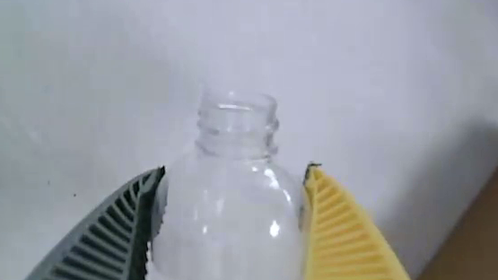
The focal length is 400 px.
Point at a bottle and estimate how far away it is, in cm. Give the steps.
Pixel: (228, 245)
Edges: (163, 210), (305, 219)
Size in the image = sqrt((305 - 163)^2 + (219 - 210)^2) = 142 px
Real size ≈ 3.7 cm
Depth = focal length * real size / size in the image = 400 * 3.7 / 142 = 10.4 cm
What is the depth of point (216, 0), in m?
0.24
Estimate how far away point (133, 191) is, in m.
0.11
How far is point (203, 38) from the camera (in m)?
0.23
